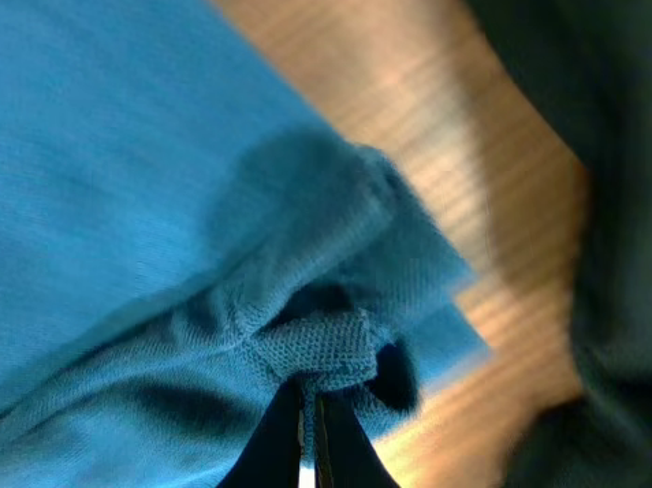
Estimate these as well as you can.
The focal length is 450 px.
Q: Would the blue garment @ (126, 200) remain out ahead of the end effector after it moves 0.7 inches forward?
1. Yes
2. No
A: 1
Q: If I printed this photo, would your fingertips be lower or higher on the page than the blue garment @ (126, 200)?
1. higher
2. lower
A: 2
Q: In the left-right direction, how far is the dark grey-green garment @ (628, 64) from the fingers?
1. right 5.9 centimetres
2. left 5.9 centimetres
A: 1
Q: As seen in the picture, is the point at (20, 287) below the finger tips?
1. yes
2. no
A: 2
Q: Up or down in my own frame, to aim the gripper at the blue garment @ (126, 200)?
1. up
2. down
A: 1
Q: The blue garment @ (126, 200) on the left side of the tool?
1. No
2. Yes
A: 2
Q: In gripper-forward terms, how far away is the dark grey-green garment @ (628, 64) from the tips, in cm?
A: 1.5 centimetres
